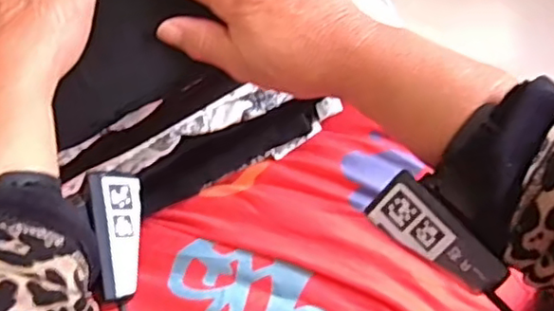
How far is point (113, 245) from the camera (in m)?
0.321
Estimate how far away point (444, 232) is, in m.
0.294
